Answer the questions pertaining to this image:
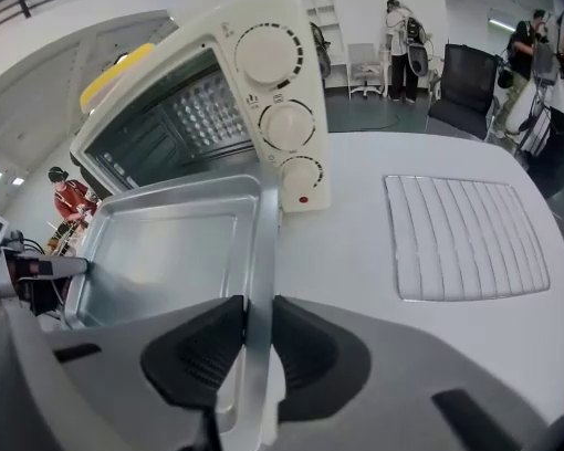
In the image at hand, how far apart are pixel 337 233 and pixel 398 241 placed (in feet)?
0.29

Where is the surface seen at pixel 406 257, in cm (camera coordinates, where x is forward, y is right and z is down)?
(20.5, 17.1, 4.4)

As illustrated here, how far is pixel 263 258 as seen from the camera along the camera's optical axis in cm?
11.8

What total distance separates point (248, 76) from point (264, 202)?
0.352 feet

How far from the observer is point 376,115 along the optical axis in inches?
73.52

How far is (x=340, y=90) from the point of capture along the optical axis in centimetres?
252.5

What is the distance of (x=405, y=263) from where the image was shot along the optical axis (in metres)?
0.20

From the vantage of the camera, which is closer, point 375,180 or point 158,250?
point 158,250

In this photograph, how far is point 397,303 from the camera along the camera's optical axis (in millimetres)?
178

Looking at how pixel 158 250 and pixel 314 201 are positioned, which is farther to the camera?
pixel 314 201

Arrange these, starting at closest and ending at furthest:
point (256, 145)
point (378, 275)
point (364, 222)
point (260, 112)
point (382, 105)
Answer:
point (260, 112) < point (256, 145) < point (378, 275) < point (364, 222) < point (382, 105)

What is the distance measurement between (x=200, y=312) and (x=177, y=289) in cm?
7.7

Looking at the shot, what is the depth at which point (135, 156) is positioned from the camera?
0.27 m

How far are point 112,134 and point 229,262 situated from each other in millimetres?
350

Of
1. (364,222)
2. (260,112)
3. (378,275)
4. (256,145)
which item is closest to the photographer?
(260,112)

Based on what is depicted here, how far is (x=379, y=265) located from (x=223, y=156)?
443 millimetres

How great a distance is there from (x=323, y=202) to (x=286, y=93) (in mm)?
150

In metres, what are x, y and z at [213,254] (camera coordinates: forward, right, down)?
(0.137, -0.059, 0.027)

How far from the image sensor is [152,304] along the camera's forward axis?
124 mm

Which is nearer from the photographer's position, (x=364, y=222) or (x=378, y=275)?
(x=378, y=275)

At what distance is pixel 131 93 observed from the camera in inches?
3.90

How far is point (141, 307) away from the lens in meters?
0.12

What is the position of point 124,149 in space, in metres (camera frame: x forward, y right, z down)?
(0.243, -0.340, -0.165)
